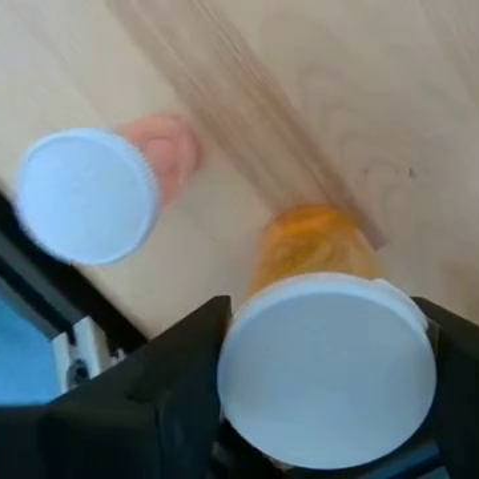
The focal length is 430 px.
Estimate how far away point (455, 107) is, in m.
0.13
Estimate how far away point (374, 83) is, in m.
0.13
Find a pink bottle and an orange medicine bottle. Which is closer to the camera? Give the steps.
Pink bottle: at (91, 193), depth ≈ 7.9 cm
Orange medicine bottle: at (304, 246), depth ≈ 12.4 cm
Comparison: 7.9 < 12.4
Answer: pink bottle
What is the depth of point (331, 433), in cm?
8.6
